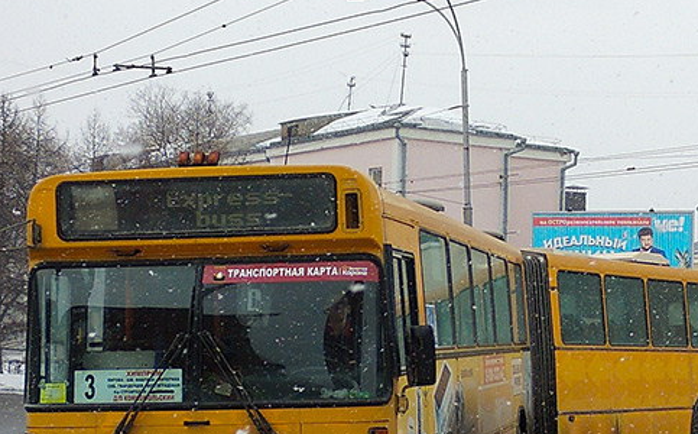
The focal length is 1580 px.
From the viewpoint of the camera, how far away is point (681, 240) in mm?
59559

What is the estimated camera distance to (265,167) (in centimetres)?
976

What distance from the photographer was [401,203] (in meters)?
10.6

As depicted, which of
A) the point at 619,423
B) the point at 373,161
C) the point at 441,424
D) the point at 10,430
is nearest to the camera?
the point at 441,424

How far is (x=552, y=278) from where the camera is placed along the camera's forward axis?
1803 centimetres

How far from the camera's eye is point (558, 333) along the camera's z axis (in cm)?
1790

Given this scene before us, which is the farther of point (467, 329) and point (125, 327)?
point (467, 329)

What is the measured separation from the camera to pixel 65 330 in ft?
31.4

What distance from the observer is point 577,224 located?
5648 cm

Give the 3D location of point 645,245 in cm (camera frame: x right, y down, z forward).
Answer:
(675, 64, 3573)

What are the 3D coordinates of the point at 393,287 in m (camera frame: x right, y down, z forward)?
(0.28, 0.43, 9.74)

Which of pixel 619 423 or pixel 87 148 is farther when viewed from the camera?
pixel 87 148

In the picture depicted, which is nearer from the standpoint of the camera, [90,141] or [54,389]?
[54,389]

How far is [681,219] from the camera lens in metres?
58.9

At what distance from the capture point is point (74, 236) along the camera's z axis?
31.8 feet

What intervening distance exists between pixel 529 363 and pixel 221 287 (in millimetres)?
7857

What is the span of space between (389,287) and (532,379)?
25.5ft

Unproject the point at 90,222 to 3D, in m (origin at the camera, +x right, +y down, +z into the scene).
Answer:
(-1.58, 0.03, 9.71)

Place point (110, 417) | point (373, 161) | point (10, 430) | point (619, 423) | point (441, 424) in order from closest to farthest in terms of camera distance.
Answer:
point (110, 417)
point (441, 424)
point (619, 423)
point (10, 430)
point (373, 161)

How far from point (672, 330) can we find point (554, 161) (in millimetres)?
52894

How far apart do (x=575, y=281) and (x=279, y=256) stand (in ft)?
30.7

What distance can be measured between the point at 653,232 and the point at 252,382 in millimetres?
50488

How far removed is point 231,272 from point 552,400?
898 centimetres
